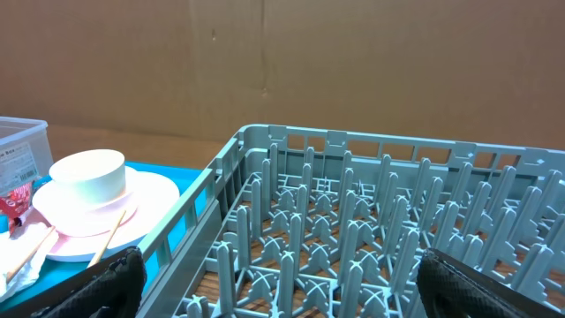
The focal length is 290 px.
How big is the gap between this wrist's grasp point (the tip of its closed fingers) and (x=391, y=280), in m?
0.236

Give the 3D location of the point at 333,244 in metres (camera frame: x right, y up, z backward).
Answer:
(0.064, -0.105, -0.347)

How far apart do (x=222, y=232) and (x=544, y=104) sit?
597 millimetres

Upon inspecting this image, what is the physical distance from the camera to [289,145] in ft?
1.585

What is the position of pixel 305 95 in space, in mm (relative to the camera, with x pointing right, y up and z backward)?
(51, 126, -585)

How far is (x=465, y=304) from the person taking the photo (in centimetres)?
7.2

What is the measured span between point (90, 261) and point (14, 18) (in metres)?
0.670

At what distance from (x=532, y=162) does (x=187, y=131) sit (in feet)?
2.080

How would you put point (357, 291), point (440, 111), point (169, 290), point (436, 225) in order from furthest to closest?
1. point (440, 111)
2. point (436, 225)
3. point (169, 290)
4. point (357, 291)

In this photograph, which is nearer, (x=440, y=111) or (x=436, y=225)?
(x=436, y=225)

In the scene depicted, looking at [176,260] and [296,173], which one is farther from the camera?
[296,173]

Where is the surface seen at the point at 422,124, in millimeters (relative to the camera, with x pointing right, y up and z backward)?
(282, 65, -564)

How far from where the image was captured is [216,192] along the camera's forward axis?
0.357 meters

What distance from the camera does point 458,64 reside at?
1.671 feet

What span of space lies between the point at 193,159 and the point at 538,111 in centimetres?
65.2

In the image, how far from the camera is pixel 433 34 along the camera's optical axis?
1.631 feet

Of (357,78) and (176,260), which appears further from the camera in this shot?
(357,78)

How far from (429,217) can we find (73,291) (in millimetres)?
389

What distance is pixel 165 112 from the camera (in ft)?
2.175

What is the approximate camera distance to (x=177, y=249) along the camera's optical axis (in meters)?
0.277

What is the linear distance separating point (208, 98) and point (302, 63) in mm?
218

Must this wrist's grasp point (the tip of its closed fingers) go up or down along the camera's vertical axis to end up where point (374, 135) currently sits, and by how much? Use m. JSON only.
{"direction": "up", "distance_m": 0.068}

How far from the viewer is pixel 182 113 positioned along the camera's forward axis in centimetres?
65.6

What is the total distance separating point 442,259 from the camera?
0.272 feet

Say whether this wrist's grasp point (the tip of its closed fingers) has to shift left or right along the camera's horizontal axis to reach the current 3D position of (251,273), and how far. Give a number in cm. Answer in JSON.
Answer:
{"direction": "left", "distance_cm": 3.1}

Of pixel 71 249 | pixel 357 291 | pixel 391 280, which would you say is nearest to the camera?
pixel 357 291

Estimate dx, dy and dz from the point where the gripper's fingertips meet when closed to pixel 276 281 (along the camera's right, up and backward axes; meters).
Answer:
(-0.003, -0.091, -0.196)
